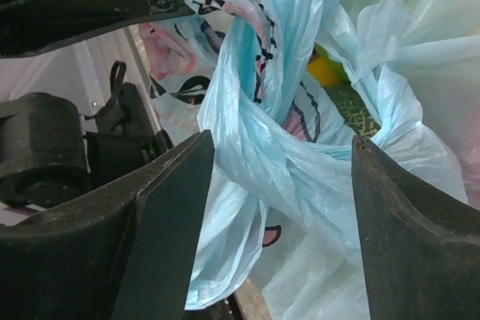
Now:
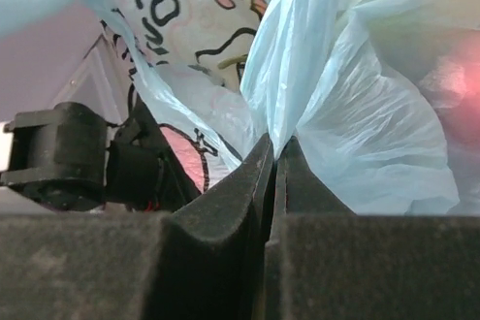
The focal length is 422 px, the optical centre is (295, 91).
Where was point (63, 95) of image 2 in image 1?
[41, 58]
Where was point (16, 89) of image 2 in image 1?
out of view
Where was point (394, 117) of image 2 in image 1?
hidden
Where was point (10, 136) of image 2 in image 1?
out of view
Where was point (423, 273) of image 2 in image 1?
on the gripper
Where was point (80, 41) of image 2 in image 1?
hidden
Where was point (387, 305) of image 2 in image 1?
on the gripper
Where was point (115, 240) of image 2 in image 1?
on the gripper
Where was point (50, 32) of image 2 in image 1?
out of view
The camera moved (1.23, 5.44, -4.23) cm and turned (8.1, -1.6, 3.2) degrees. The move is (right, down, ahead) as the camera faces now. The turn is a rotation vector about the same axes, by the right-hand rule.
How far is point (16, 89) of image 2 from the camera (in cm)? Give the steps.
In image 1: out of view, so can't triangulate
Depth by eye ~ 64.1 cm
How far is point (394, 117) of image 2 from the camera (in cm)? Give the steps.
In image 1: hidden, so can't triangulate
Depth by eye ~ 19.2 cm
